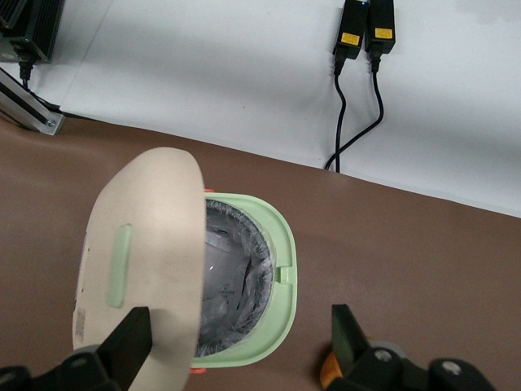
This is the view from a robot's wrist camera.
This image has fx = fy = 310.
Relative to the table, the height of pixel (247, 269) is 153 mm.
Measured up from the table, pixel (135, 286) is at 319 mm.
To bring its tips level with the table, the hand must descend 312 mm.
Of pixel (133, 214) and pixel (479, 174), pixel (479, 174) is lower.
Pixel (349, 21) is 28 mm above the table.
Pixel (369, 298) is 0 mm above the table.
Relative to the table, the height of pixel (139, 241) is 320 mm.
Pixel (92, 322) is 296 mm above the table.
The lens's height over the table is 476 mm.
